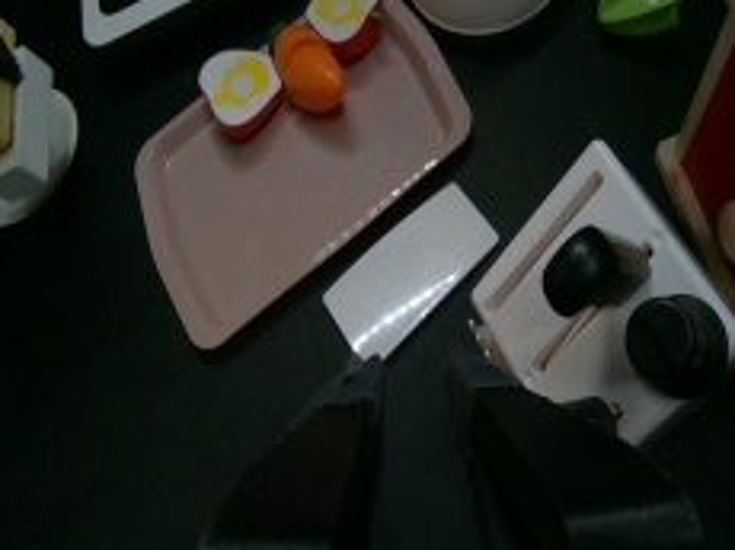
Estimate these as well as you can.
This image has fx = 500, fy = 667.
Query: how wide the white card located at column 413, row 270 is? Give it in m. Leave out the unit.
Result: 0.055
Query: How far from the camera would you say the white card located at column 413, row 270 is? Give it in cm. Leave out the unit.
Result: 32.8
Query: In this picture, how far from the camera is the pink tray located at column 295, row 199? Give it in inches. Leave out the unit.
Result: 14.1
